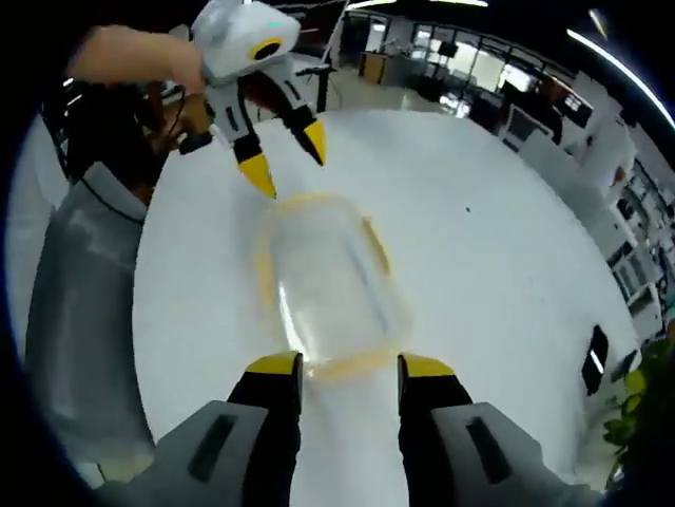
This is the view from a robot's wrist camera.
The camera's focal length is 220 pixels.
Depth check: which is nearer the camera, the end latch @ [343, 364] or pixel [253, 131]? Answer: pixel [253, 131]
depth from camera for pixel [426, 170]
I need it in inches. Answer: about 16.9 inches
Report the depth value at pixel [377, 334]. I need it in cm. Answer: about 23.3 centimetres
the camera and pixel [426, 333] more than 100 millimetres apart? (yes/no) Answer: yes
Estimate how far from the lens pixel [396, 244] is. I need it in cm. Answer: about 30.5 centimetres
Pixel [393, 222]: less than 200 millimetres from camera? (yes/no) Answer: no
